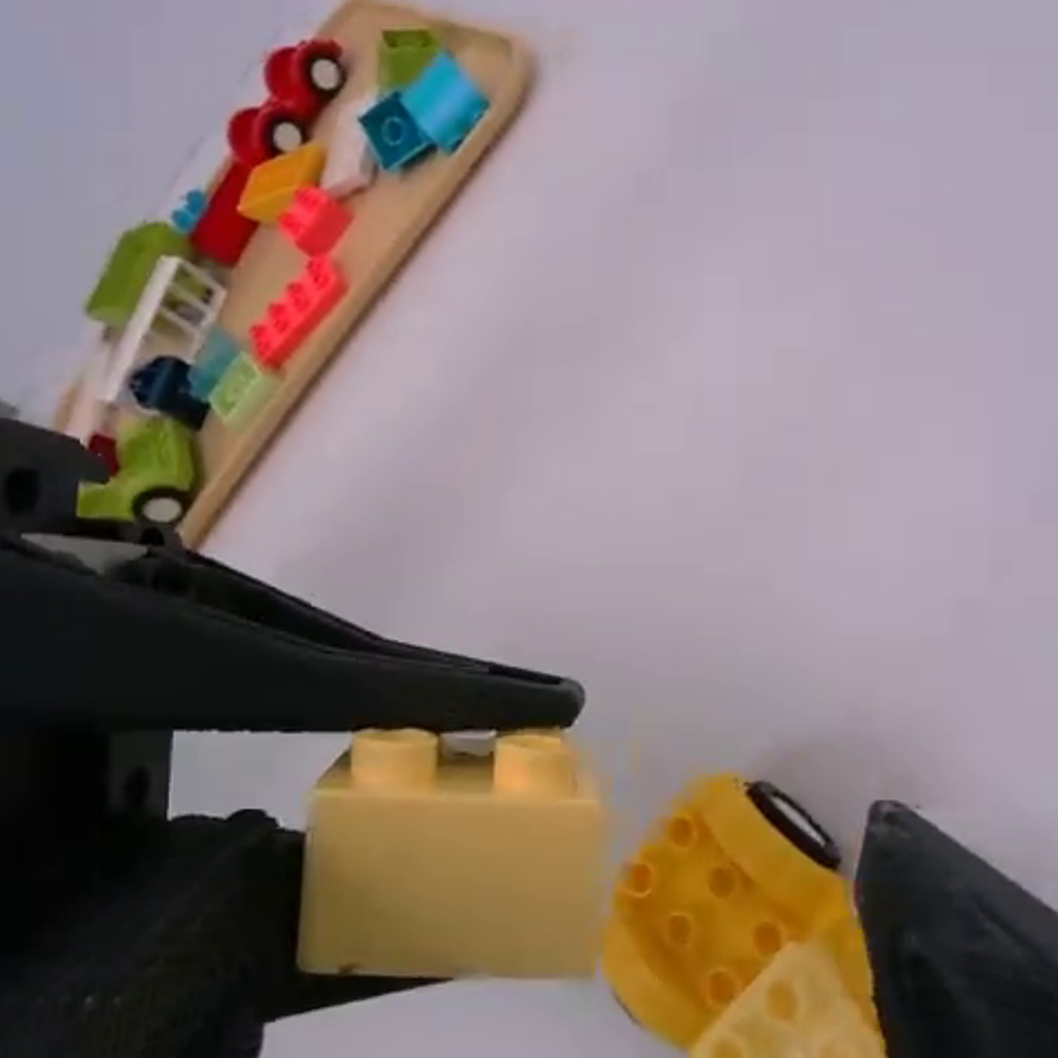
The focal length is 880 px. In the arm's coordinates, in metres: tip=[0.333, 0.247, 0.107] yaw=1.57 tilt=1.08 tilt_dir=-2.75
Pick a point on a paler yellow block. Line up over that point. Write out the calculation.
Paler yellow block: at (794, 1012)
Spot straight below the gripper: (569, 854)
Error right in the picture ≈ -0.020 m, ignoring height (the point only appears right of the landing spot because of the viewpoint)
Error up in the picture ≈ -0.016 m
Picture right, in the arm's axes = (cos(yaw), sin(yaw)) = (cos(1.57), sin(1.57)) = (0.001, 1.000)
Picture up, in the arm's axes = (-sin(yaw), cos(yaw)) = (-1.000, 0.001)
Move = error right × picture right + error up × picture up = -0.020 × (0.001, 1.000) + (-0.016) × (-1.000, 0.001) = (0.016, -0.020) m
Target = tip + move = (0.333, 0.247) + (0.016, -0.020) = (0.349, 0.227) m
Distance to move = √(0.016² + (-0.020)²) = 0.026 m
Lined up already (within 0.02 m)? 0.026 ≥ 0.02, so no
